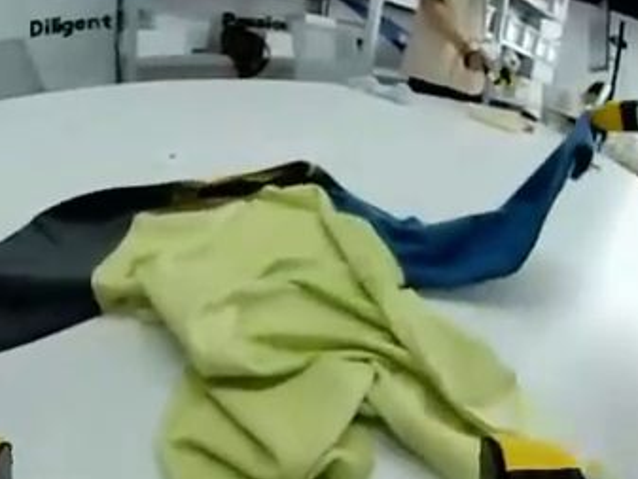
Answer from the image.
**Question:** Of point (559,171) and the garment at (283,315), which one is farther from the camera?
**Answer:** point (559,171)

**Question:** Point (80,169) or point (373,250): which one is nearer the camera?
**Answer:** point (373,250)

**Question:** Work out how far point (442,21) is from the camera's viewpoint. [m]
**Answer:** roughly 1.325 metres

